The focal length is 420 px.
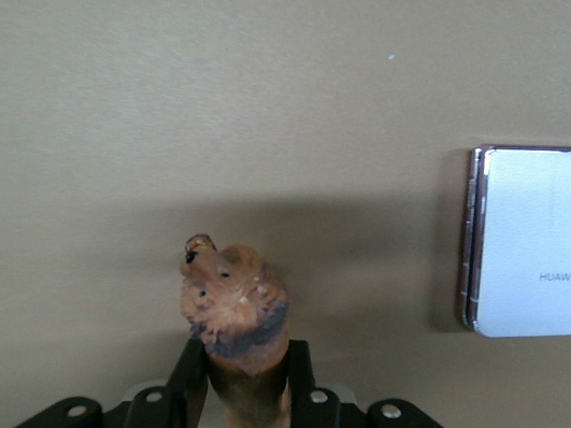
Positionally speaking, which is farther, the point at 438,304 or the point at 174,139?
the point at 438,304

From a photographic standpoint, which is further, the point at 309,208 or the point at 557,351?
the point at 557,351

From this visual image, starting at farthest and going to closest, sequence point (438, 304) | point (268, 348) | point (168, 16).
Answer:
point (438, 304) > point (168, 16) > point (268, 348)

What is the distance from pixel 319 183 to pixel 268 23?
7.3 cm

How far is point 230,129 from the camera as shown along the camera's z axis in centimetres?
18.3

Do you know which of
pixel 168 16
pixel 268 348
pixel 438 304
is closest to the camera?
pixel 268 348

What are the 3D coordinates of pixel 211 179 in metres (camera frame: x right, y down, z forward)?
(-0.033, -0.016, 0.186)

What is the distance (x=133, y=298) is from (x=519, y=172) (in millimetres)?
182

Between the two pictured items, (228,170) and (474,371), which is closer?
(228,170)

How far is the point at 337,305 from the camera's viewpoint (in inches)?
7.84

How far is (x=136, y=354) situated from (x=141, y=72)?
0.425 ft

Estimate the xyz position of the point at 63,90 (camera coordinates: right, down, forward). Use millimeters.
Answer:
(-96, -53, 175)

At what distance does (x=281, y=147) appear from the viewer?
0.611 ft

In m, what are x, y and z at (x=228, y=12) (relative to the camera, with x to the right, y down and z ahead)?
(-0.024, -0.086, 0.176)

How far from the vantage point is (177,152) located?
0.183m

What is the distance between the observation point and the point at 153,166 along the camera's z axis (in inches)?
7.21

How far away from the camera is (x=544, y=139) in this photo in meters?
0.195

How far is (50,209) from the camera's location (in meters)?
0.183

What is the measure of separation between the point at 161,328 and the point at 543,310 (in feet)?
0.580

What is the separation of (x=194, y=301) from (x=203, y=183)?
6.9cm

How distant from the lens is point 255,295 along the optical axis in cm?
13.1

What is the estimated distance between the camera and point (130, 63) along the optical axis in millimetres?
176
